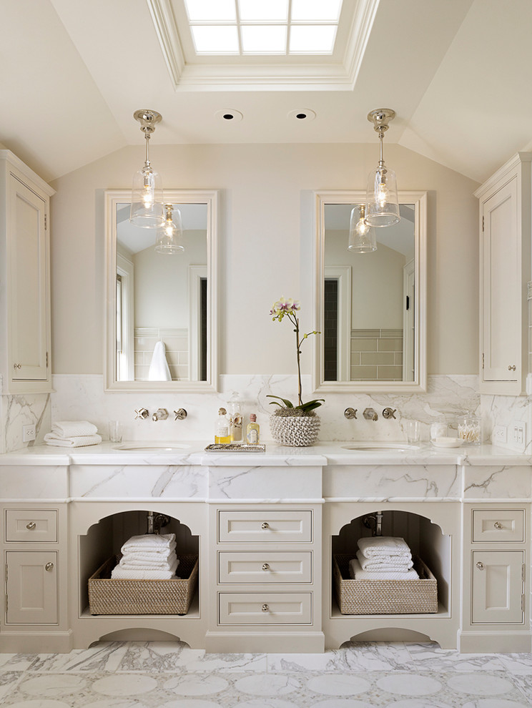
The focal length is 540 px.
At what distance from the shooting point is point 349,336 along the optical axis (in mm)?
2824

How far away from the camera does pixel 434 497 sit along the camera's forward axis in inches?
93.0

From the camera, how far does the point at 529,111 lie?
7.09 feet

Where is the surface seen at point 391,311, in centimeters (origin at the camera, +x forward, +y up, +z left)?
(283, 22, -66)

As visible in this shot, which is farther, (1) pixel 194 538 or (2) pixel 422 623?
(1) pixel 194 538

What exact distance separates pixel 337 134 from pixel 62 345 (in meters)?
1.82

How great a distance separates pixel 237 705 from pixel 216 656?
362 millimetres

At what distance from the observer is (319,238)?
2.82m

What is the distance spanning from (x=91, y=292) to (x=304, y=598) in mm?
1854

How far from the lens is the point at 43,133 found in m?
2.47

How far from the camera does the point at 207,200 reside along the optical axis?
2.85 metres

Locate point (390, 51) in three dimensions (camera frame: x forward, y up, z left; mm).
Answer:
(2074, 1172, -483)

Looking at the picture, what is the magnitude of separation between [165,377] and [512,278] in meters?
1.77

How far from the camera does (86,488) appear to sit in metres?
2.37

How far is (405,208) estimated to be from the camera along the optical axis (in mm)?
2855

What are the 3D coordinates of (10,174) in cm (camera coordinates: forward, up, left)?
(239, 80, 114)

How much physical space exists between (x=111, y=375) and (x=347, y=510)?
1391mm

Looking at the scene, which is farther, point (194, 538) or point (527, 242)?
point (194, 538)

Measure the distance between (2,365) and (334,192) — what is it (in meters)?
1.83

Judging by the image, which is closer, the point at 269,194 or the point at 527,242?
the point at 527,242

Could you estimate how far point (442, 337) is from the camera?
2850mm
